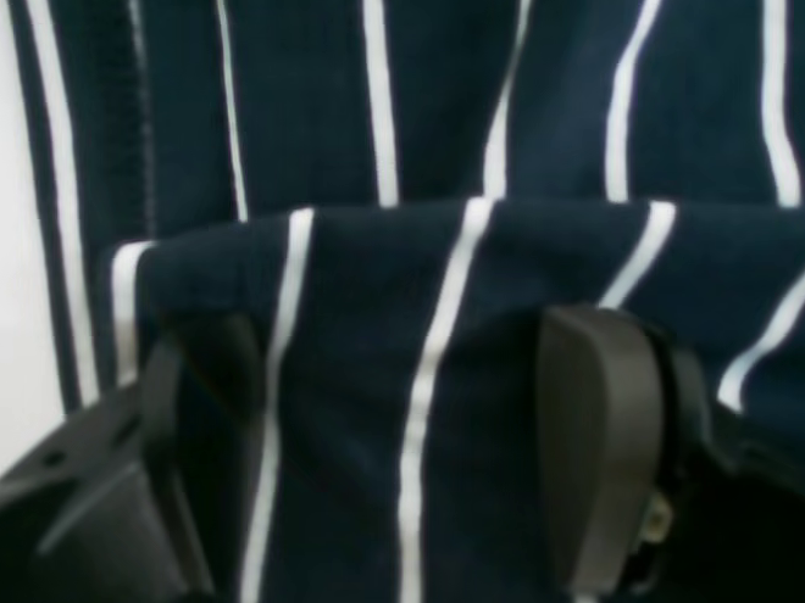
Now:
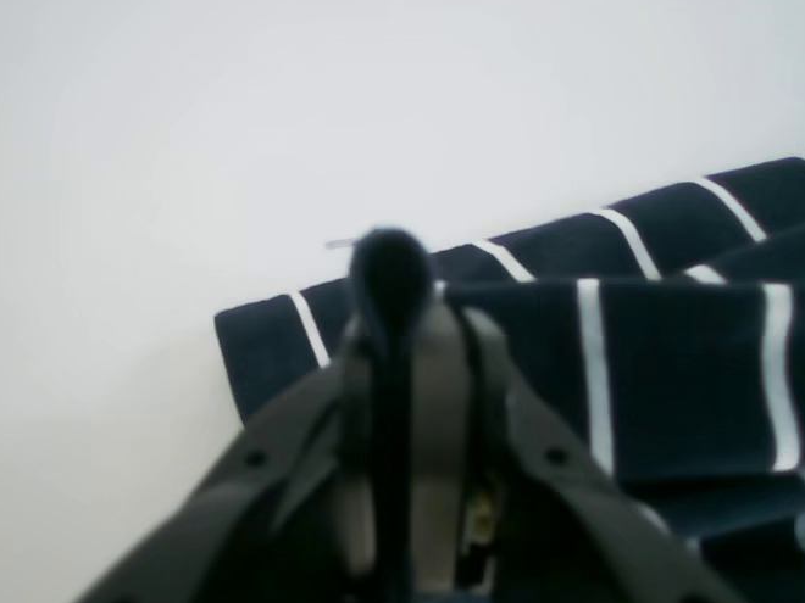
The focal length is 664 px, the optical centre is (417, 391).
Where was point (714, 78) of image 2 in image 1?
out of view
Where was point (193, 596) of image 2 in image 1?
on the gripper
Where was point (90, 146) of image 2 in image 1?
out of view
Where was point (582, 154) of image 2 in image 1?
out of view
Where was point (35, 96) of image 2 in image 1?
out of view
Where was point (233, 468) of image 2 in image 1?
on the gripper
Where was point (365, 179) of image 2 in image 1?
out of view
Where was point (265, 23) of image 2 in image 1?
out of view
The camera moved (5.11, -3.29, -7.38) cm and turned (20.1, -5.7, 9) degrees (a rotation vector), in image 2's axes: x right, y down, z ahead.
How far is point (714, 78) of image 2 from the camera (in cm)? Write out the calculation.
Same point in image 1: out of view, so can't triangulate
Estimated depth ≈ 19.5 cm
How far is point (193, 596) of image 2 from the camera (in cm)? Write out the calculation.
Same point in image 1: it moves with the camera, so can't triangulate
Estimated depth ≈ 6.3 cm
